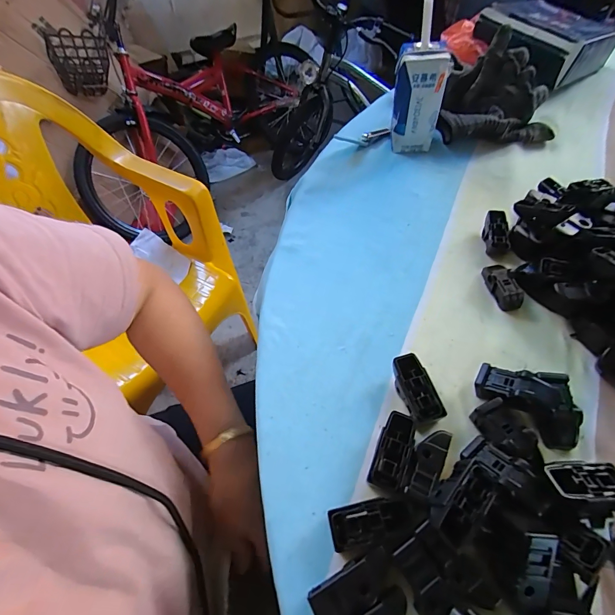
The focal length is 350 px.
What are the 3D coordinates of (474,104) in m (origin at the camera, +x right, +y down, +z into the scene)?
(0.201, -0.243, 0.419)

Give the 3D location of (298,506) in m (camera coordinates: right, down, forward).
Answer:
(-0.006, 0.129, 0.227)

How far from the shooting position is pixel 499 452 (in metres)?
0.220

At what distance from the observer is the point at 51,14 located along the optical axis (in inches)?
53.27

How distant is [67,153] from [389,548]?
1.637m

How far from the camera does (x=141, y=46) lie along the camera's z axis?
1972 mm

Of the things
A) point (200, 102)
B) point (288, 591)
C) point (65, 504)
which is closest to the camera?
point (65, 504)

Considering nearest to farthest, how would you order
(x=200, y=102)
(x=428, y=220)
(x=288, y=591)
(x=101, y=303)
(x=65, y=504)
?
(x=65, y=504)
(x=288, y=591)
(x=101, y=303)
(x=428, y=220)
(x=200, y=102)

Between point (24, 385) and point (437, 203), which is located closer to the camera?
point (24, 385)

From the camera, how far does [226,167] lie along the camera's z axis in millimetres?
1851

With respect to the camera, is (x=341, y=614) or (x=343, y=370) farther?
(x=343, y=370)

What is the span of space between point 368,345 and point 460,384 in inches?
2.97

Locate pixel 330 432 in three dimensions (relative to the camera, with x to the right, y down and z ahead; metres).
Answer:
(0.016, 0.090, 0.251)

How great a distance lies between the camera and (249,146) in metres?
1.842

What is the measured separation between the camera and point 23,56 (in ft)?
4.388

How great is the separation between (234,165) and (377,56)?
131.8 cm

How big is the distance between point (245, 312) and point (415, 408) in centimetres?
77.3

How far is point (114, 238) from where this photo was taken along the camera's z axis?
0.996 feet

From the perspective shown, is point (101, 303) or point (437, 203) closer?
point (101, 303)

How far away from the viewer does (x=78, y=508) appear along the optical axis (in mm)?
175

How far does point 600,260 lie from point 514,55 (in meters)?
0.294

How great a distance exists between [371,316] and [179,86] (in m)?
1.623

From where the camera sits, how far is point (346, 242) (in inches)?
14.01
